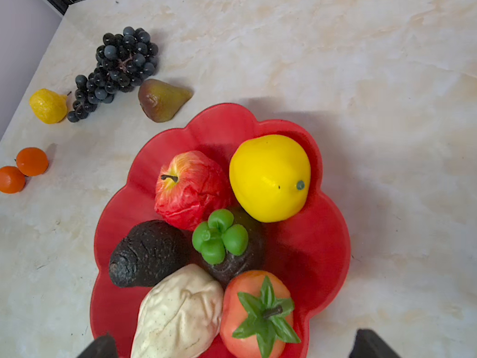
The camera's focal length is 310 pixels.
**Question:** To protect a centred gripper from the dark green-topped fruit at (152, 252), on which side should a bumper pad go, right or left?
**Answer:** Left.

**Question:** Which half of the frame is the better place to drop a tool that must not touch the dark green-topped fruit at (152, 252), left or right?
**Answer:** Right.

